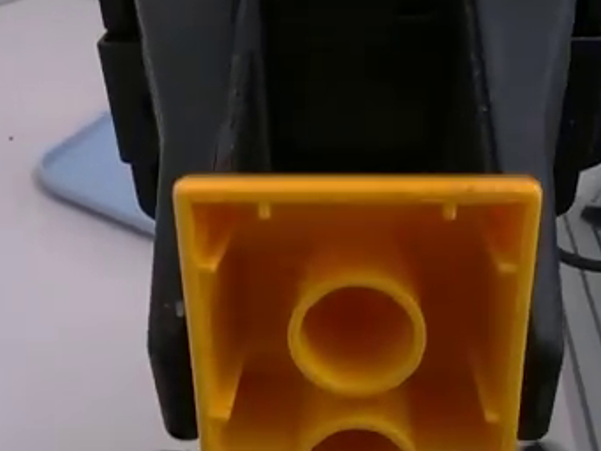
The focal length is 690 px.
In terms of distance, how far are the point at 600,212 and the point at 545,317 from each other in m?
0.782

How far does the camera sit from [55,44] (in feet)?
2.524

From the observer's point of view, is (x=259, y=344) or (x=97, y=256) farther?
(x=97, y=256)

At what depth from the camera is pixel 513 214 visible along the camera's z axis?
0.067 meters

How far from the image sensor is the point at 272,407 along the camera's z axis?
78 millimetres

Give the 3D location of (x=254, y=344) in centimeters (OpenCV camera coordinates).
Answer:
(-0.5, 1.4, 8.1)

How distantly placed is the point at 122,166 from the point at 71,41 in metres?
0.267

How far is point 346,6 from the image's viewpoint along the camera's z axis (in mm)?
125

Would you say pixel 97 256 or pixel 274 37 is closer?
pixel 274 37

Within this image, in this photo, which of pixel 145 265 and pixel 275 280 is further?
pixel 145 265

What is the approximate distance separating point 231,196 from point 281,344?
0.071 feet

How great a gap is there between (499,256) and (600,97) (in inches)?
3.66

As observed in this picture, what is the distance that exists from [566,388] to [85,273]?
0.391 meters

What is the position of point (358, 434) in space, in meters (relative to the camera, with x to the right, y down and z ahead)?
(0.007, 0.024, 0.080)

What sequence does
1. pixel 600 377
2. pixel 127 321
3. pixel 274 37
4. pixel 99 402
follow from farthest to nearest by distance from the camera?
pixel 600 377 > pixel 127 321 > pixel 99 402 > pixel 274 37

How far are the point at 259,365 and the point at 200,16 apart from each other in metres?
0.053

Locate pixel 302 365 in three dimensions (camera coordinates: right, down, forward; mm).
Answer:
(0, 14, 70)

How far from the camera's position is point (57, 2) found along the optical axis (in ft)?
2.855

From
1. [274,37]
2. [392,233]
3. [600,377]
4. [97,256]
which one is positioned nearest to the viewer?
[392,233]

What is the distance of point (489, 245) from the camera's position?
7.0 cm

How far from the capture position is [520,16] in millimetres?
100

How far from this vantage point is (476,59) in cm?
9.6

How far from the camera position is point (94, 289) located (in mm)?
471
